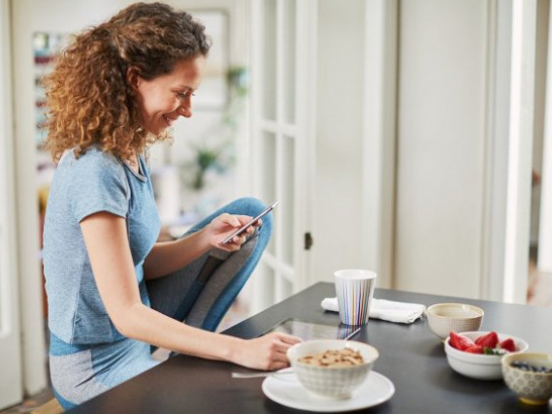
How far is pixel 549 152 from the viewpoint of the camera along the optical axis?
20.6ft

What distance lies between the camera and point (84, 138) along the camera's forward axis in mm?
1877

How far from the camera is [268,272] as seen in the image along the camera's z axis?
3.50 meters

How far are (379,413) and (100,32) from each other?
1.10 meters

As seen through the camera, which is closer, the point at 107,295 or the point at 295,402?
the point at 295,402

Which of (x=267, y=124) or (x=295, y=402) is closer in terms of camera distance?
(x=295, y=402)

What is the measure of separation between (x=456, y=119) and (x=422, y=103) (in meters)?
0.15

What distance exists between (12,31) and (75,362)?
2.22 m

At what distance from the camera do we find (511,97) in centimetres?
300

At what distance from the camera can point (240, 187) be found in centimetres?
704

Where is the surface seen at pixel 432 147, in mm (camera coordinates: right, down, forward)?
(585, -222, 3193)

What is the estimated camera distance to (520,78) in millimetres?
2992

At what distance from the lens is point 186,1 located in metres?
7.00

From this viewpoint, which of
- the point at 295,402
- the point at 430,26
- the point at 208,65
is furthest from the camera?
the point at 208,65

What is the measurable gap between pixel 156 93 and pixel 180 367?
675mm

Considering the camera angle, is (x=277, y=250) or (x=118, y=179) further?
(x=277, y=250)

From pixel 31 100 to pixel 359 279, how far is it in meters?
2.36

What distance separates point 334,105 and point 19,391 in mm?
1911

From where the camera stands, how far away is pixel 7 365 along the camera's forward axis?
12.3 feet

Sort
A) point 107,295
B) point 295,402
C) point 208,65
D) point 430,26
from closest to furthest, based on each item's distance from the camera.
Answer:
1. point 295,402
2. point 107,295
3. point 430,26
4. point 208,65

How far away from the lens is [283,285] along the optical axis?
10.8ft

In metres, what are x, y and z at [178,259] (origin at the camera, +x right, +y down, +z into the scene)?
(-0.26, 0.14, 2.28)

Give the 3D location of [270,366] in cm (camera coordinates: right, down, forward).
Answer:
(-1, 29, 157)
